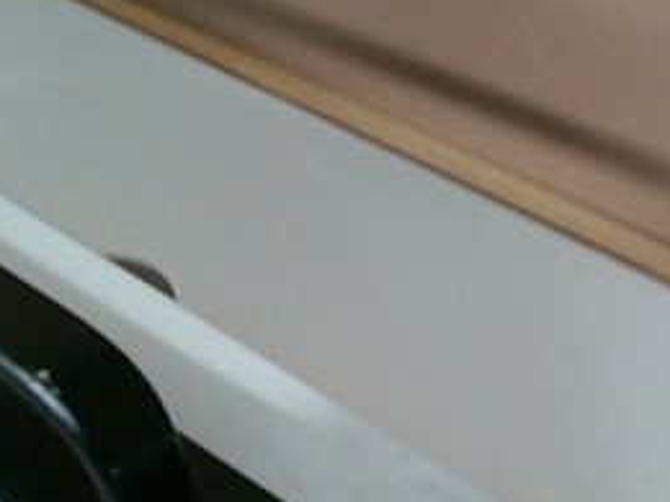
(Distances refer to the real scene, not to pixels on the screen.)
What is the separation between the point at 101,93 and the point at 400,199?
4.06 inches

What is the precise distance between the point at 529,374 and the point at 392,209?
6.5 centimetres

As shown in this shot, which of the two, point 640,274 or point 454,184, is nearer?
point 640,274

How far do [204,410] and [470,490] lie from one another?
51 millimetres

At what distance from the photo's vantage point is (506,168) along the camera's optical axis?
0.28m

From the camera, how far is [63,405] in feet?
0.51

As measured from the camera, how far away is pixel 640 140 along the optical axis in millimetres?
245

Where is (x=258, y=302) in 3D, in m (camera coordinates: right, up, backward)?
(-0.017, -0.012, -0.243)

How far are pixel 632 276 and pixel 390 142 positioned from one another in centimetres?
8.0

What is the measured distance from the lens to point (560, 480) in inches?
7.98

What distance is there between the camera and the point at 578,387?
0.22 meters

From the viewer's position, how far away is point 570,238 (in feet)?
0.84

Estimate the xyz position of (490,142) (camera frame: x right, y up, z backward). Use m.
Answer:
(0.045, 0.031, -0.279)

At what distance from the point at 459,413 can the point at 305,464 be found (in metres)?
0.05

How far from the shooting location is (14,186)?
27.8 cm

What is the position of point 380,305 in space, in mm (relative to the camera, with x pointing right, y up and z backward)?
(11, -13, -241)

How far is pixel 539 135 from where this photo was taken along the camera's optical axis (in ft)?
0.87

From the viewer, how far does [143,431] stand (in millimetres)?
160

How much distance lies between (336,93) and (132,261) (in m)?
0.09
